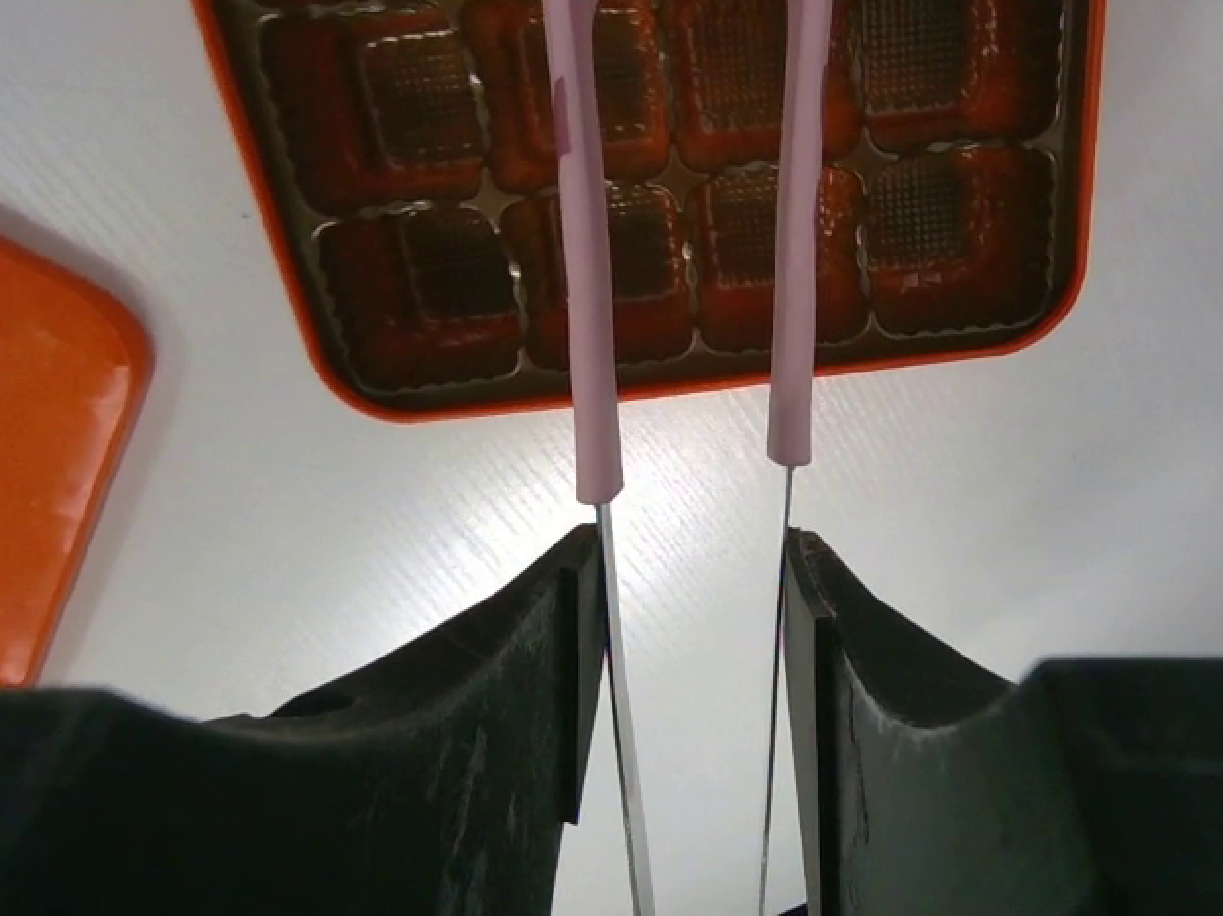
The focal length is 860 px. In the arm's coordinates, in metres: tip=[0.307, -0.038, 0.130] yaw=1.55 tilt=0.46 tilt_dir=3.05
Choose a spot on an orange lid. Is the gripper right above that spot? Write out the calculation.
Orange lid: at (16, 354)
Where the gripper would land: (700, 343)
Gap right in the image ≈ -0.203 m
Gap up in the image ≈ 0.002 m
Image right, in the arm's axes = (cos(yaw), sin(yaw)) = (cos(1.55), sin(1.55)) = (0.021, 1.000)
Image up, in the arm's axes = (-sin(yaw), cos(yaw)) = (-1.000, 0.021)
Move = gap right × image right + gap up × image up = -0.203 × (0.021, 1.000) + 0.002 × (-1.000, 0.021) = (-0.006, -0.203) m
Target = tip + move = (0.307, -0.038) + (-0.006, -0.203) = (0.301, -0.241) m
Distance to move = √((-0.006)² + (-0.203)²) = 0.203 m
Lined up (within 0.02 m)? 0.203 ≥ 0.02, so no
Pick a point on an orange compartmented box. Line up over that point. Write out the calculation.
Orange compartmented box: at (386, 95)
Where the gripper would land: (700, 343)
Gap right in the image ≈ -0.068 m
Gap up in the image ≈ 0.072 m
Image right, in the arm's axes = (cos(yaw), sin(yaw)) = (cos(1.55), sin(1.55)) = (0.021, 1.000)
Image up, in the arm's axes = (-sin(yaw), cos(yaw)) = (-1.000, 0.021)
Move = gap right × image right + gap up × image up = -0.068 × (0.021, 1.000) + 0.072 × (-1.000, 0.021) = (-0.073, -0.066) m
Target = tip + move = (0.307, -0.038) + (-0.073, -0.066) = (0.234, -0.104) m
Distance to move = √((-0.073)² + (-0.066)²) = 0.098 m
Lined up before the move (within 0.02 m)? 0.098 ≥ 0.02, so no
